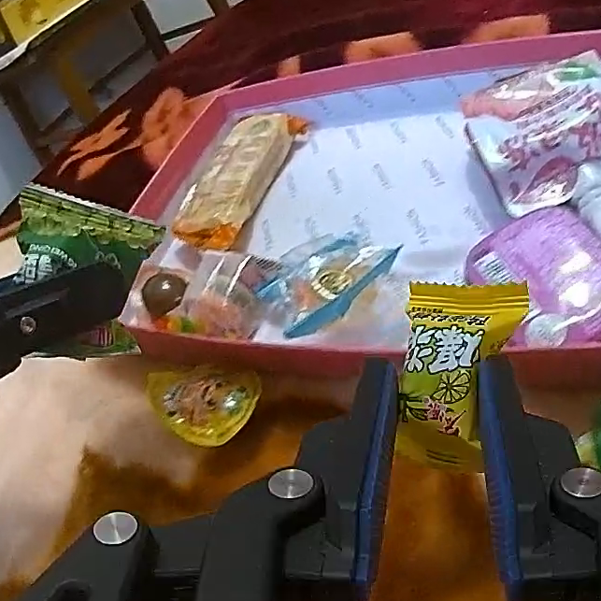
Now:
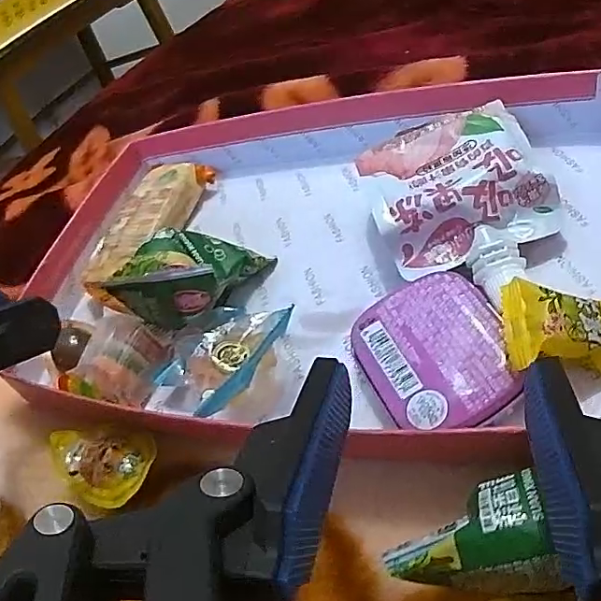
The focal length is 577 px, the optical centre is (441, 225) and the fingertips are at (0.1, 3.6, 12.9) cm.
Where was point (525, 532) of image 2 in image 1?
out of view
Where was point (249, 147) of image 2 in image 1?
[341, 97]
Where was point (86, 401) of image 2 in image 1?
[187, 338]
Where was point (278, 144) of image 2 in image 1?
[371, 94]
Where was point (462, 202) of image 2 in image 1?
[567, 141]
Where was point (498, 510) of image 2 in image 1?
out of view
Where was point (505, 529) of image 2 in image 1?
out of view
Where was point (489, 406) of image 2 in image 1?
out of view
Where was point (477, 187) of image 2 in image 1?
[581, 128]
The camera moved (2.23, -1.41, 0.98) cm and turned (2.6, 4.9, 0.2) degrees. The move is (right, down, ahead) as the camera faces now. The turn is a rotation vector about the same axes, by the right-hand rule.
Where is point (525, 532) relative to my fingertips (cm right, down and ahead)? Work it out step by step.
Match in image 1: out of view, so can't triangulate
Depth: about 11.4 cm
Right of the camera: about 1.8 cm
Down from the camera: about 6.8 cm
From the fingertips = (right, down, depth) - fingertips = (1.8, 6.8, 11.4) - (0.1, 3.6, 12.9) = (1.7, 3.2, -1.5) cm
If I closed now, would that point be between the fingertips? no
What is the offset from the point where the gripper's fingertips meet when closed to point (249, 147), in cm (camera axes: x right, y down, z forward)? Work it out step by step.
Match in image 1: (341, 97)
Lens distortion: too large to triangulate
Depth: about 31.0 cm
Right of the camera: about -10.9 cm
Down from the camera: about -4.4 cm
From the fingertips = (right, down, depth) - fingertips = (-10.9, -4.4, 31.0) - (0.1, 3.6, 12.9) = (-11.0, -8.0, 18.1) cm
If I closed now, would that point be between the fingertips? no
